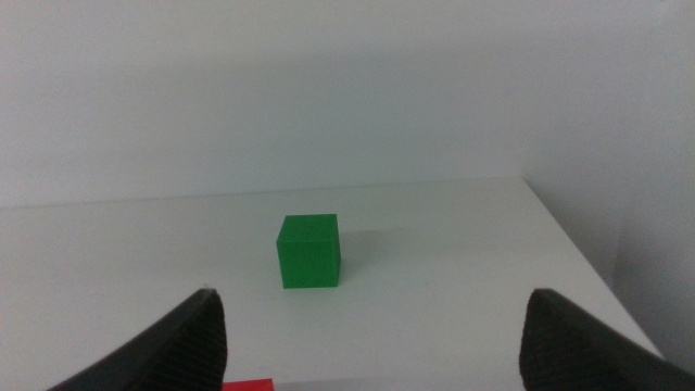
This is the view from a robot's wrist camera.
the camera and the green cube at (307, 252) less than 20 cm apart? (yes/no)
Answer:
No.
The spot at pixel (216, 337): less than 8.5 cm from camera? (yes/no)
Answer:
No.
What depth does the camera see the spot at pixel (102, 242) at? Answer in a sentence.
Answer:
The camera sees the spot at pixel (102, 242) at a depth of 56.3 cm.
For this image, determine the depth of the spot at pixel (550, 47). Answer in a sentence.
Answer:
The spot at pixel (550, 47) sits 57.8 cm from the camera.
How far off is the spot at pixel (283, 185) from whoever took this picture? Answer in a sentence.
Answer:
The spot at pixel (283, 185) is at a depth of 65.3 cm.
